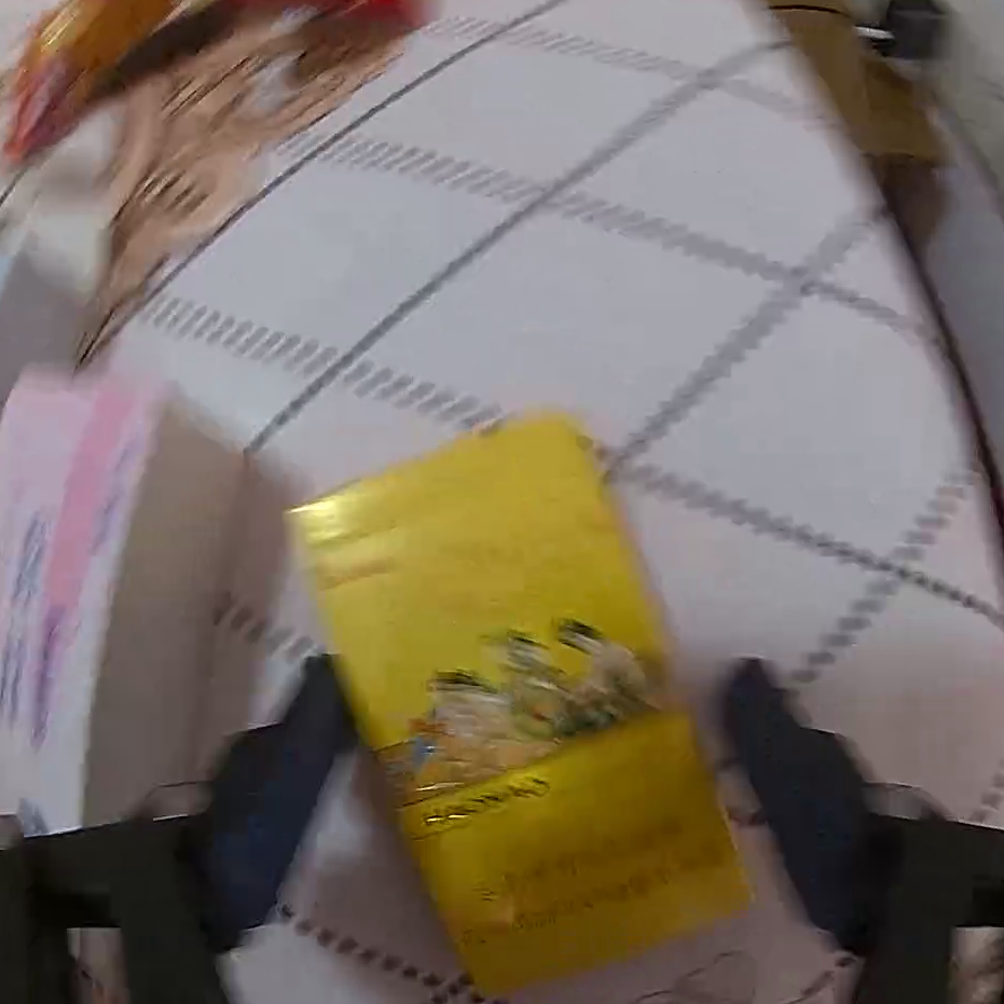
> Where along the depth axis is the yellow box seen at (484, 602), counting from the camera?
Roughly 11.3 cm.
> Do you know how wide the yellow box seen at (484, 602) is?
Roughly 5.3 cm.
